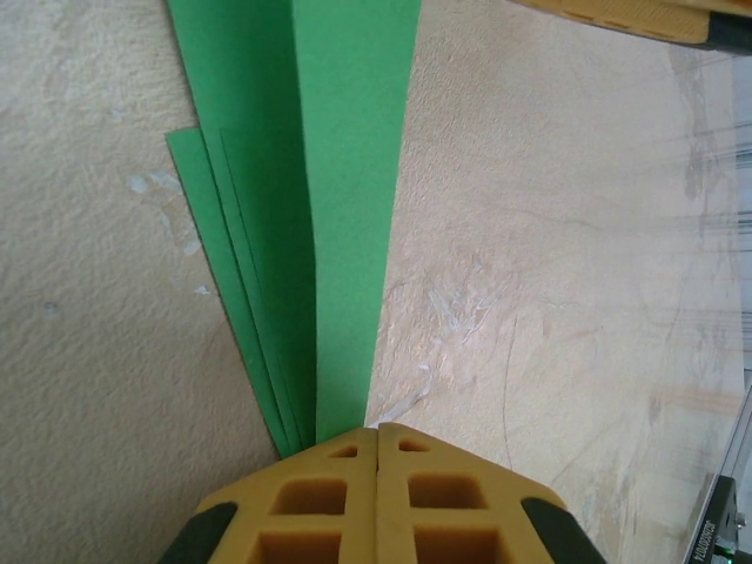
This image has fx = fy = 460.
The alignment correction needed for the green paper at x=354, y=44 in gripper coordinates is 4 mm to the left and 74 mm up.
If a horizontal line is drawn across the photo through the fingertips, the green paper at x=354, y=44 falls above it.
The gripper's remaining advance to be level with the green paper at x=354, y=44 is 17 mm.
